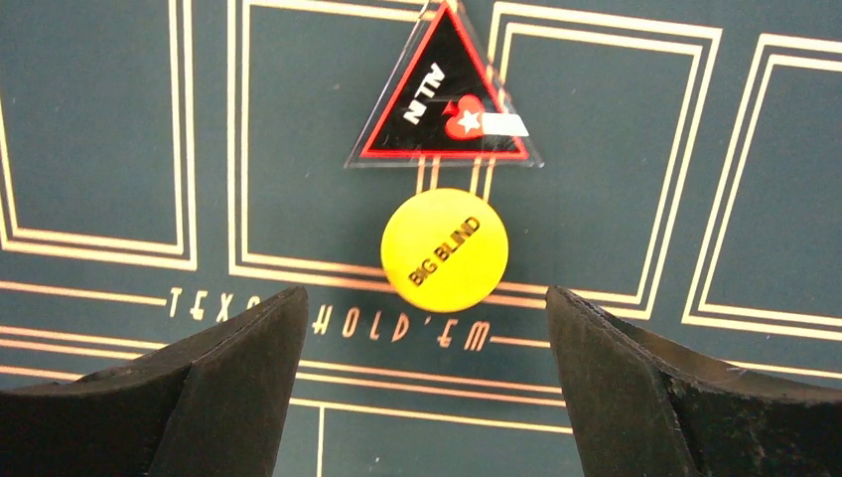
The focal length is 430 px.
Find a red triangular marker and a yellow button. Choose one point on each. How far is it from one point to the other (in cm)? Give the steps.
Red triangular marker: pixel (443, 116), depth ≈ 14.8 cm
Yellow button: pixel (446, 240), depth ≈ 16.2 cm
Gap across the image ≈ 4.3 cm
Depth gap = 16.2 − 14.8 = 1.4 cm
Straight-line distance = √(gap across the image² + depth gap²) = √(4.3² + 1.4²) = 4.5 cm
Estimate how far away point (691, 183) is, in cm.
15.9
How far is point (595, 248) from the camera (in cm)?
16.6
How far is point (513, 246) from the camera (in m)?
0.17
